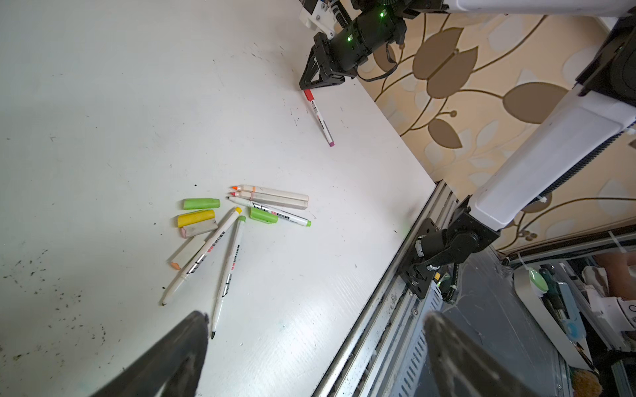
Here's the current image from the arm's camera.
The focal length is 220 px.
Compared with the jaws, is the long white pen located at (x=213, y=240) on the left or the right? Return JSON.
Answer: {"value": "left"}
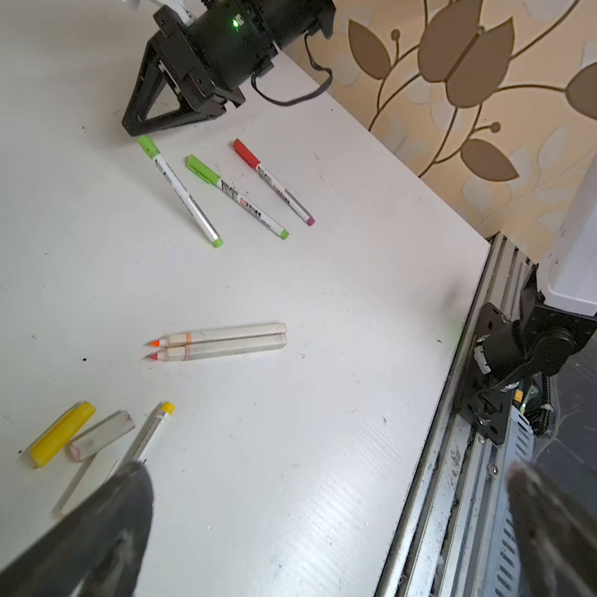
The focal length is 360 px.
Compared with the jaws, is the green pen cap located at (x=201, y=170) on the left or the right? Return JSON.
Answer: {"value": "left"}
